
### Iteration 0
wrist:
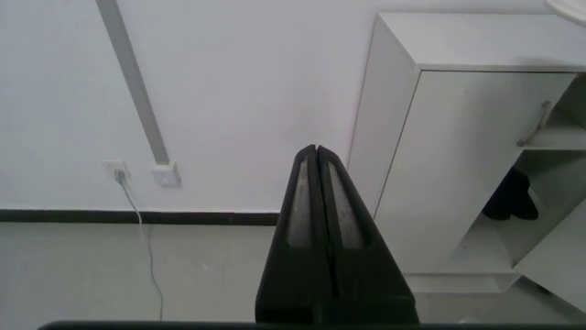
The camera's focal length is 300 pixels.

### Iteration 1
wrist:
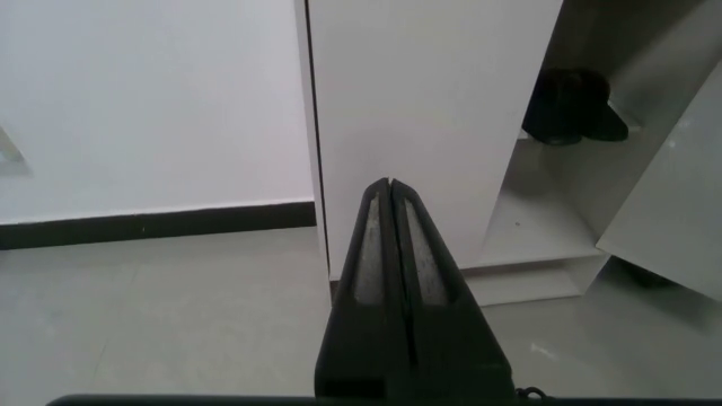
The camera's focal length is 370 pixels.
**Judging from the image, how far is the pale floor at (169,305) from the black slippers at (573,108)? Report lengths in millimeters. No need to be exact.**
746

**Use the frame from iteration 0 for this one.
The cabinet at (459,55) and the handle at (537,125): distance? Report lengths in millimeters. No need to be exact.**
194

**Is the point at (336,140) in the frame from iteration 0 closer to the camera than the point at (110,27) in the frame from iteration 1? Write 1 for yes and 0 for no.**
0

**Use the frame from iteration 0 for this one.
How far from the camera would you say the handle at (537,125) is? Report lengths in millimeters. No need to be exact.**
482

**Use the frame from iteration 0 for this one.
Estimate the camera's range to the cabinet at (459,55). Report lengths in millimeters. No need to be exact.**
422

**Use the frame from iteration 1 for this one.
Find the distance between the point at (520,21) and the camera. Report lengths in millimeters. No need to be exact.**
333

